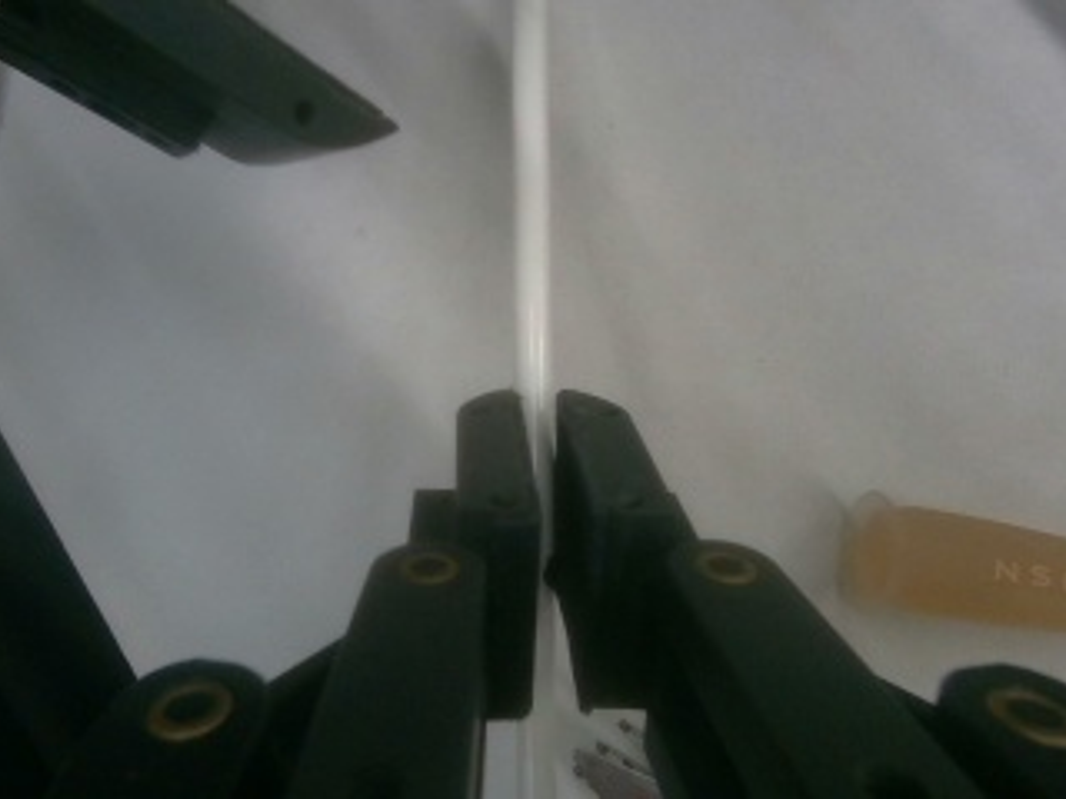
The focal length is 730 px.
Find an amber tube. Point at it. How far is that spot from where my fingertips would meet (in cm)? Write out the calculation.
Where the fingertips would meet: pixel (529, 442), depth ≈ 11.2 cm
Amber tube: pixel (1017, 577), depth ≈ 11.5 cm
Ahead = object depth - fingertip depth = 11.5 - 11.2 = 0.3 cm
Right of the fingertips ≈ 7.9 cm
Down from the fingertips ≈ 2.2 cm
Distance = √(ahead² + right² + down²) = √(0.3² + 7.9² + 2.2²) = 8.2 cm
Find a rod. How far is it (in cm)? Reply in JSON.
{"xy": [531, 214], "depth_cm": 14.5}
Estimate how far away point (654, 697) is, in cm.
7.3
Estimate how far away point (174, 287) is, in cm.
15.6
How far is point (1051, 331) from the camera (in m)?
0.136
